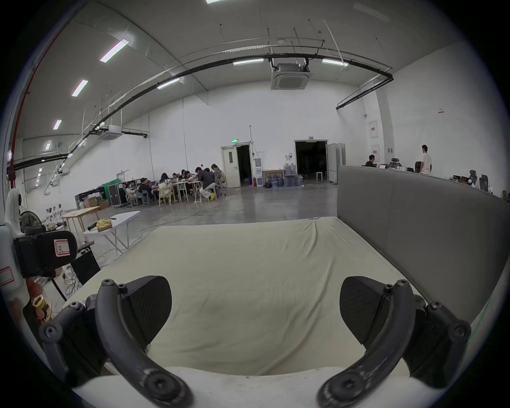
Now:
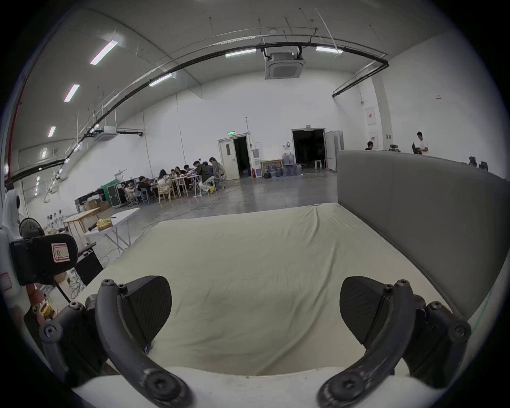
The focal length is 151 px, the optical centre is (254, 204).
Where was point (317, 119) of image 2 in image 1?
[319, 130]
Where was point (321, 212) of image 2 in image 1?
[319, 226]
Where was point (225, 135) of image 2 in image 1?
[229, 142]
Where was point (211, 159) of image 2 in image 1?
[213, 166]
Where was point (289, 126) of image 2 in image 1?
[292, 136]
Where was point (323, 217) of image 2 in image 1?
[322, 231]
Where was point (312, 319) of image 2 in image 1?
[306, 332]
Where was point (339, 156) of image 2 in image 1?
[340, 170]
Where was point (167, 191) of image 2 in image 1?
[168, 195]
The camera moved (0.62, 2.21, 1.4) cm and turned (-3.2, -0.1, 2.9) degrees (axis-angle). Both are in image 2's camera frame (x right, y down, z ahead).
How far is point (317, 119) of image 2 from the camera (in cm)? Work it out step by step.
Match in image 1: (319, 130)
Lens distortion: too large to triangulate
Depth ≈ 606.4 cm
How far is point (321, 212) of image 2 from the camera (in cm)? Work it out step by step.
Match in image 1: (319, 226)
Lens distortion: small
Without the rotation = (319, 226) rotated by (3.2, 0.1, -2.9) degrees = (320, 214)
Disparity in y = 214 − 212 = 2 px, too small to triangulate
Depth ≈ 122.8 cm
